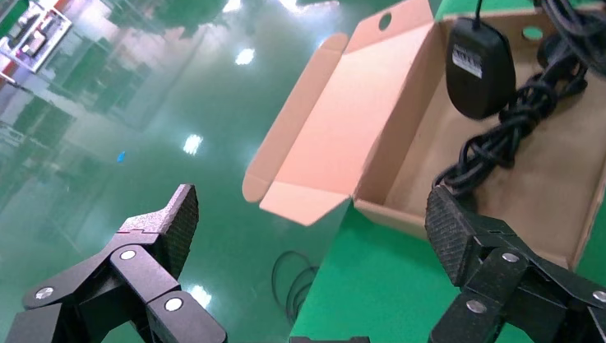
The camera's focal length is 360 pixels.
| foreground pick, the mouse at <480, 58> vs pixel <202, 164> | the mouse at <480, 58> |
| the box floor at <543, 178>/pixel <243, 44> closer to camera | the box floor at <543, 178> |
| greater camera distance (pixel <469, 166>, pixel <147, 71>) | pixel <147, 71> |
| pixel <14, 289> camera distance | 2.4 meters |
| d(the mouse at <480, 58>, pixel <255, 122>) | 1.7 meters |
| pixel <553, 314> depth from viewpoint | 0.1 meters |
